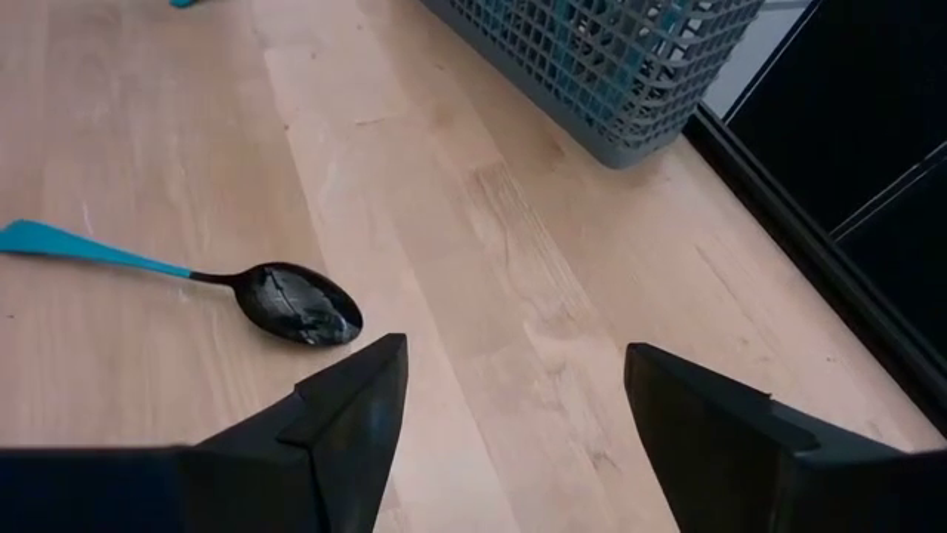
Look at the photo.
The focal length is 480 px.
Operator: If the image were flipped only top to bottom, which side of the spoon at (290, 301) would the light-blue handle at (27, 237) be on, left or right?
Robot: Left.
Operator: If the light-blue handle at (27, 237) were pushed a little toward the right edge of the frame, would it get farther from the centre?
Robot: No.
